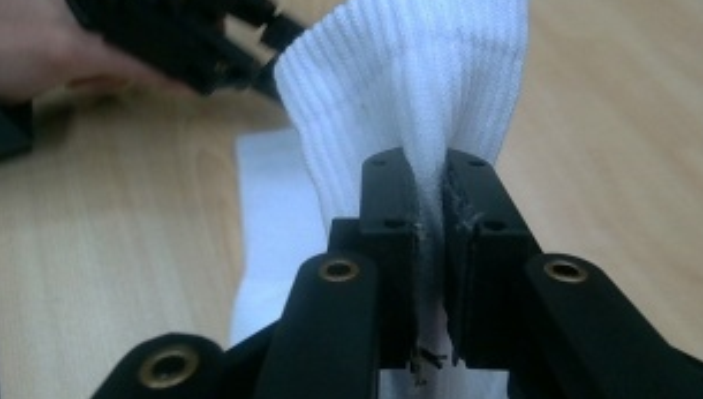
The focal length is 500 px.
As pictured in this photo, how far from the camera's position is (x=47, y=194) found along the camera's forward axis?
29.6cm

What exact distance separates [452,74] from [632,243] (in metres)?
0.236

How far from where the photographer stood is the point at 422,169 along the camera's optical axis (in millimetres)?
96

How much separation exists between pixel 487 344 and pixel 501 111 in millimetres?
58

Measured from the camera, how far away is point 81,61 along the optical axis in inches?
9.91

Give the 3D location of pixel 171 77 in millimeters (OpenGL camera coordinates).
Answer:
(-91, 63, -256)

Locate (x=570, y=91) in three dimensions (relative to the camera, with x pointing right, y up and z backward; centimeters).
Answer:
(15.2, 7.5, -33.7)

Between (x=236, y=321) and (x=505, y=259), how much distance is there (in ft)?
0.682

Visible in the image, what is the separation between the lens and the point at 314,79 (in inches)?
4.60

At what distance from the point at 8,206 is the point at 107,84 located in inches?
3.55

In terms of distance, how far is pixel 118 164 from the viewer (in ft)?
1.003

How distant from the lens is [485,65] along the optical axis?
10.8 cm

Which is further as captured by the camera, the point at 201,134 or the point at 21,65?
the point at 201,134

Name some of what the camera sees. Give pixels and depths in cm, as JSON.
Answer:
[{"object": "cuff", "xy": [427, 42], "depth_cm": 10.2}]

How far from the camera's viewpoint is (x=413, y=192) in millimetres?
91

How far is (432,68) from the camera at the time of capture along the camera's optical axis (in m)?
0.100

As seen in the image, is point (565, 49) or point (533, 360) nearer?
point (533, 360)
